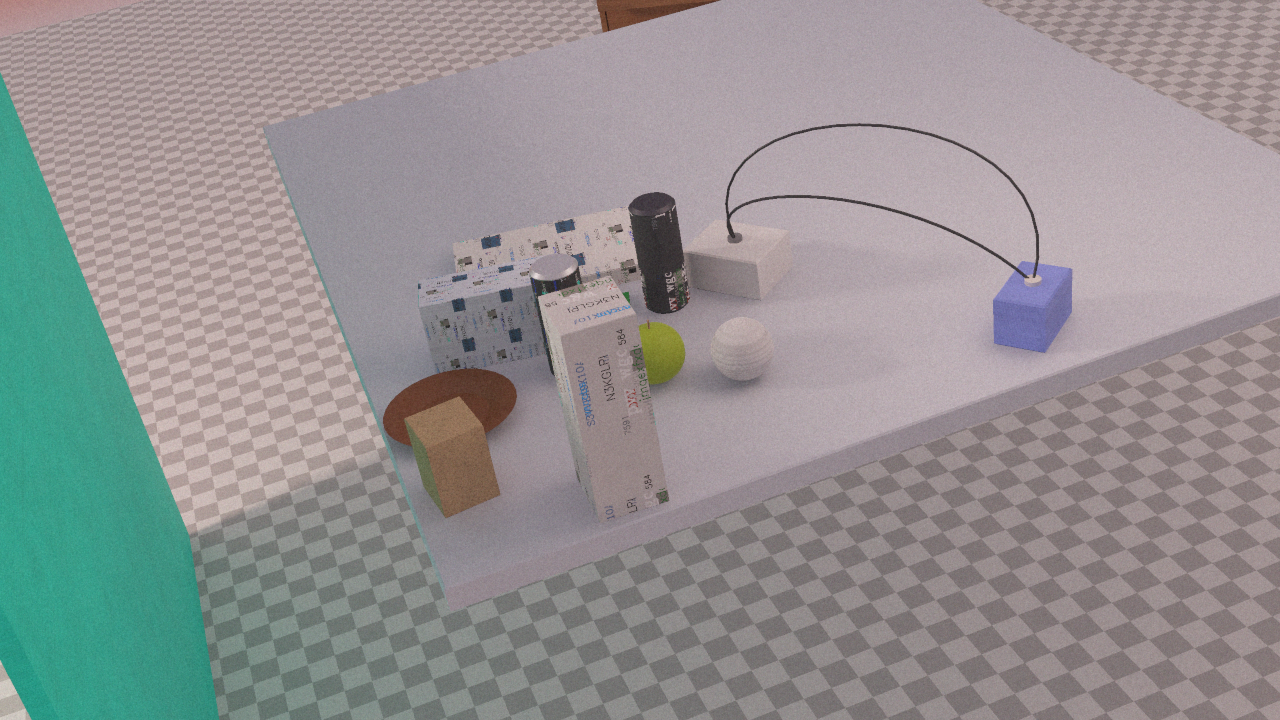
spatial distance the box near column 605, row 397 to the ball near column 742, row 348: 0.24 m
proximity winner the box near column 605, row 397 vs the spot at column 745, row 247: the box near column 605, row 397
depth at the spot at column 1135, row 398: 2.62 m
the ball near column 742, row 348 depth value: 1.52 m
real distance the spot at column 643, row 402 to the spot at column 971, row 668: 1.01 m
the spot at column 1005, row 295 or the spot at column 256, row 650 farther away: the spot at column 256, row 650
